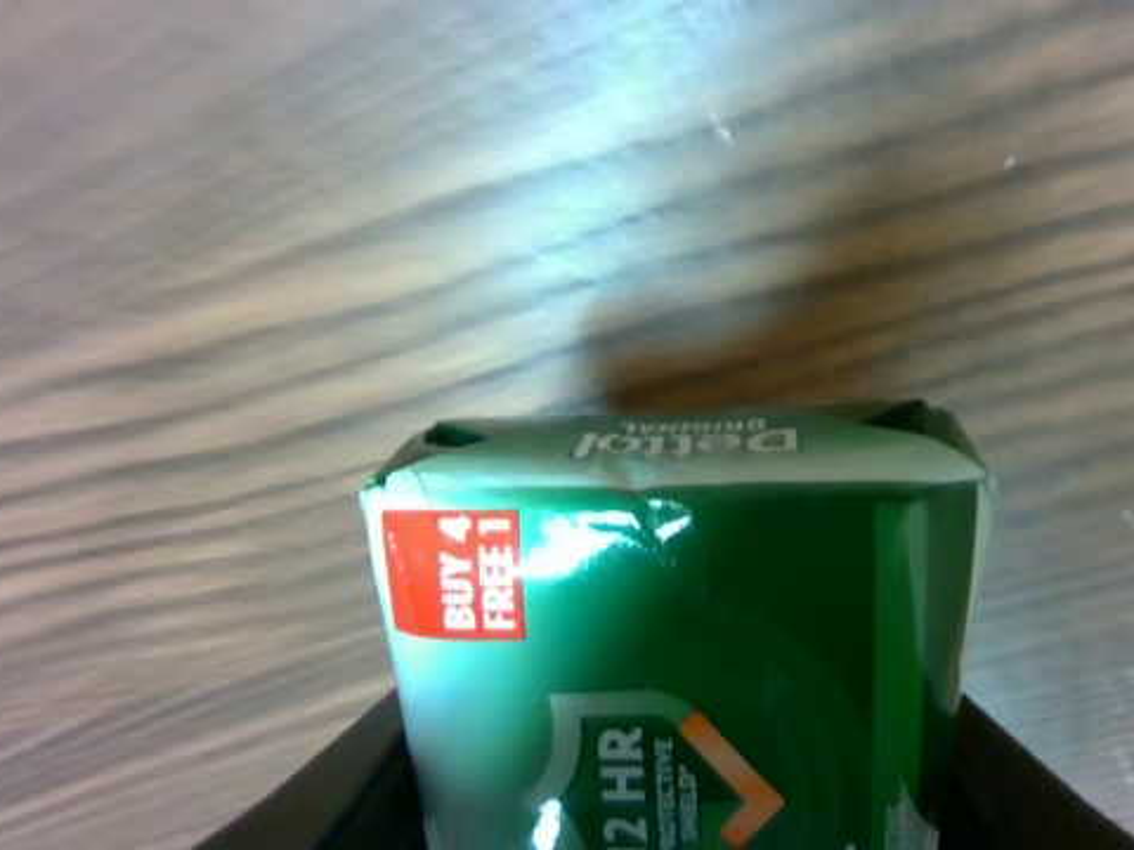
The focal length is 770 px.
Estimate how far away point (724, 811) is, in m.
0.068
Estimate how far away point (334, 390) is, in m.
0.129
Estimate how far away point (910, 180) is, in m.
0.110
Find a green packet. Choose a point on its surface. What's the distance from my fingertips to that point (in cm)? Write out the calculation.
Where the fingertips would meet: at (674, 703), depth ≈ 9.5 cm
Green packet: at (679, 582), depth ≈ 6.3 cm
Forward = object depth − fingertip depth = 6.3 − 9.5 = -3.2 cm
Right of the fingertips ≈ 0.0 cm
Down from the fingertips ≈ -2.2 cm
Total distance = √(forward² + right² + down²) = √((-3.2)² + 0.0² + (-2.2)²) = 3.9 cm
